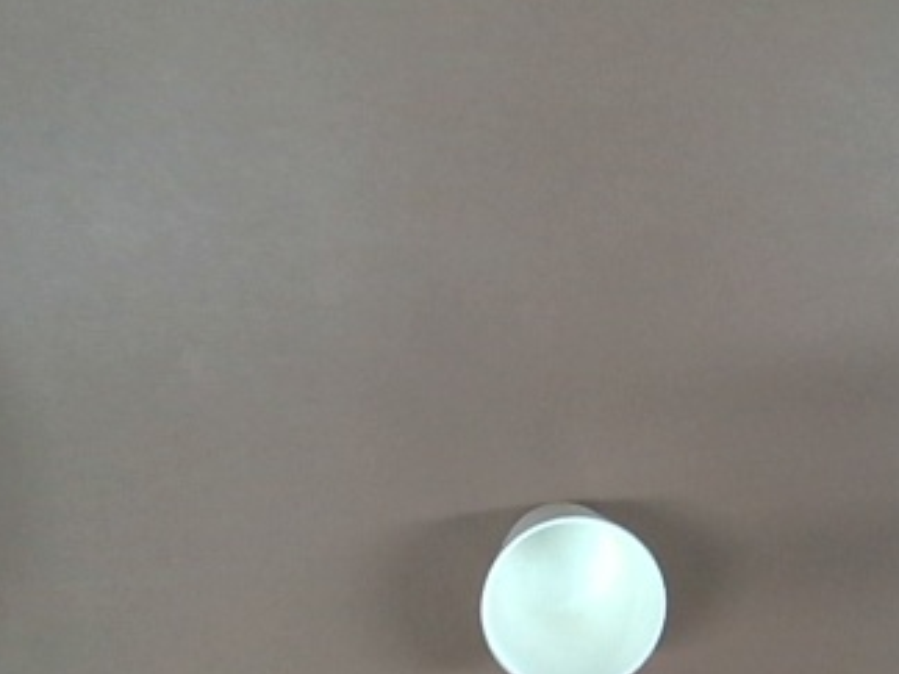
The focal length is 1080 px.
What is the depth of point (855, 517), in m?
0.543
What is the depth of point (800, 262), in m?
0.518
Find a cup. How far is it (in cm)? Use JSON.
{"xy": [578, 589], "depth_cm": 44.7}
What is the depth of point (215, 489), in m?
0.506
